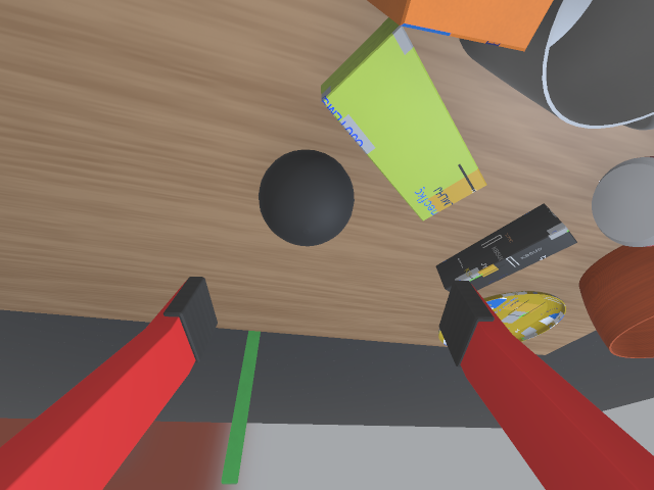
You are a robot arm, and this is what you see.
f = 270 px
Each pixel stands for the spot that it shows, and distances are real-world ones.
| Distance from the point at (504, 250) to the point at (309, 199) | 0.200 m |
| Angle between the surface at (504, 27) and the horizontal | 0 deg |
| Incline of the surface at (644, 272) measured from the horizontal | 79 deg |
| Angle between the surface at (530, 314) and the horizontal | 0 deg |
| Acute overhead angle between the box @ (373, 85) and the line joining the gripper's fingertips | 48 deg |
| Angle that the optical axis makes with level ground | 44 deg |
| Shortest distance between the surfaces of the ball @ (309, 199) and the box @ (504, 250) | 0.148 m |
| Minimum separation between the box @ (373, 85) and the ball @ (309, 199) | 0.017 m |
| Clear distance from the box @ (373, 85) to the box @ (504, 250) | 0.086 m |
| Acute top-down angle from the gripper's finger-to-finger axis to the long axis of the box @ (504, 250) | 50 deg |
